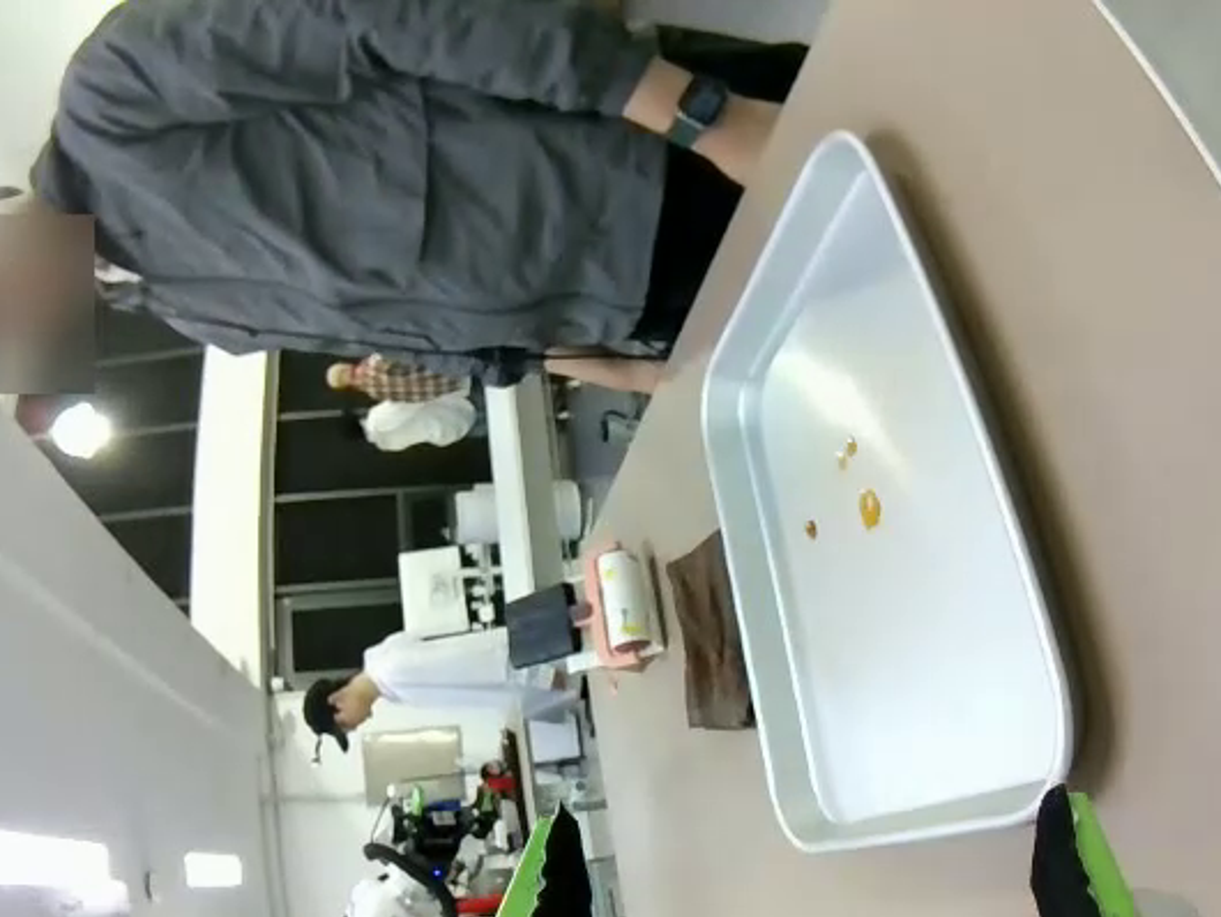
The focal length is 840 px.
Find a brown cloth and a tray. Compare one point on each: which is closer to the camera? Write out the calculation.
Brown cloth: pixel (717, 692), depth ≈ 69.8 cm
Tray: pixel (901, 646), depth ≈ 43.3 cm
Comparison: 43.3 < 69.8
Answer: tray
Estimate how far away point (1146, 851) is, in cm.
26.4
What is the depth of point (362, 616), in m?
6.567
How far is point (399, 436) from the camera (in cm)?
560.9
